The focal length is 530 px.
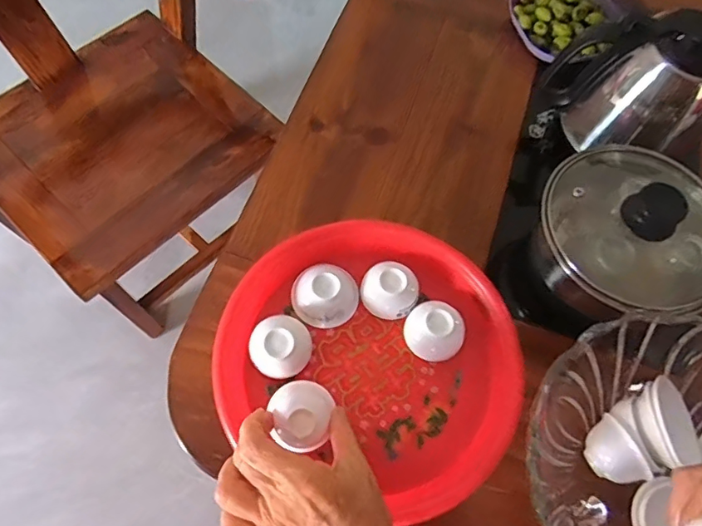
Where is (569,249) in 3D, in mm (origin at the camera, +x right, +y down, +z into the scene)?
(189, -11, 455)

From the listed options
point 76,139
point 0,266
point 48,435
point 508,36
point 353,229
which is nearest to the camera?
point 353,229

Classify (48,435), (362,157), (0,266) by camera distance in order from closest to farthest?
(362,157) → (48,435) → (0,266)

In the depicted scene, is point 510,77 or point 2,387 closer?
point 510,77

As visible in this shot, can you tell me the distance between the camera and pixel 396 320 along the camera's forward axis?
0.488 metres

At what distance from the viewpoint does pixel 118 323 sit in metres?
1.136

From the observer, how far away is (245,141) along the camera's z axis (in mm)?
962

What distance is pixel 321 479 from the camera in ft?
1.080

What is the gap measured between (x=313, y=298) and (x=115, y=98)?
29.61 inches

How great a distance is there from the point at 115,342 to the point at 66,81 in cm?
53.5

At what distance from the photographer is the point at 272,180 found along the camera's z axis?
1.771ft

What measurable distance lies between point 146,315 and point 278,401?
76.6 centimetres

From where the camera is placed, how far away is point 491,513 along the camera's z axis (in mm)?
447

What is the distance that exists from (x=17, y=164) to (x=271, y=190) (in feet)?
2.178

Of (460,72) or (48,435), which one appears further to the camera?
(48,435)

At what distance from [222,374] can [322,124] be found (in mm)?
290

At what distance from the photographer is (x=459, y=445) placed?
0.436 metres

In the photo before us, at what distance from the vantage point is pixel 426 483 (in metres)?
0.420

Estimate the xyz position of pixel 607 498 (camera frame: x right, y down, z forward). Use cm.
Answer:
(19.8, 18.2, 40.6)

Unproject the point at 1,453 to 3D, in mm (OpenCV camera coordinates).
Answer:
(-729, 396, 1096)

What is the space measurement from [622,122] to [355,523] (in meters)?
0.436

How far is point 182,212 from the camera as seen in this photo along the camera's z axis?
36.58 inches

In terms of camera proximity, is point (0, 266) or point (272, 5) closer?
point (0, 266)
